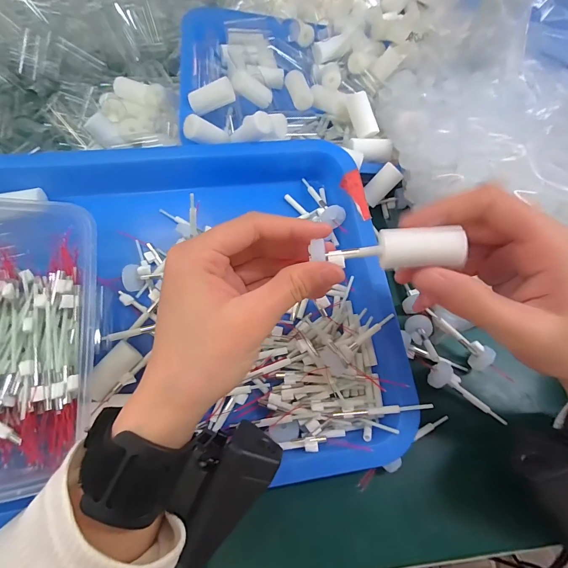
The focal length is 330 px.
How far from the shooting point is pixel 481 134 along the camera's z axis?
10.45 inches

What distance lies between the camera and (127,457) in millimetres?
144

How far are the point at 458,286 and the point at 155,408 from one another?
0.153m

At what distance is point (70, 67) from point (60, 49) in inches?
0.81

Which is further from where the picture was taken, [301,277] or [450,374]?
[450,374]

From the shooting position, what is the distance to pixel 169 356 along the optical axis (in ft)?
0.510

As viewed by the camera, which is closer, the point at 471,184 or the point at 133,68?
the point at 471,184

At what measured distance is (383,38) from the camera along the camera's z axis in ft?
1.322

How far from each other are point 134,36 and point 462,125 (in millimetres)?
368

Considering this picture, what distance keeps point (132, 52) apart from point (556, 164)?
43.9 cm

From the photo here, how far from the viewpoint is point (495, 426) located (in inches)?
9.88

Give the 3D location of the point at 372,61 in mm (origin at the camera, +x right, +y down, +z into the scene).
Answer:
(97, -245, 368)

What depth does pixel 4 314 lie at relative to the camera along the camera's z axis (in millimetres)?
209

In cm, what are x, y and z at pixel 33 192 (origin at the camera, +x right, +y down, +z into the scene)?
(-19.9, -7.3, 26.4)

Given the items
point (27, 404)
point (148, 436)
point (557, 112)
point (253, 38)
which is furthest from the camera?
point (253, 38)

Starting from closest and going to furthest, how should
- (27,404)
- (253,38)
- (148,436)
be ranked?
(148,436) → (27,404) → (253,38)

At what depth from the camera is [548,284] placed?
0.507ft

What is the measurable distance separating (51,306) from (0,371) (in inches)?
1.76

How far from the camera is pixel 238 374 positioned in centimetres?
16.6

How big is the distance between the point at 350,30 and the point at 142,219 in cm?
31.4

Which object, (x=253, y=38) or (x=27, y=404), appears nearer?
(x=27, y=404)

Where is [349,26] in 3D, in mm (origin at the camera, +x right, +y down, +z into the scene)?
(74, -292, 379)

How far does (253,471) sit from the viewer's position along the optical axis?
0.562 feet
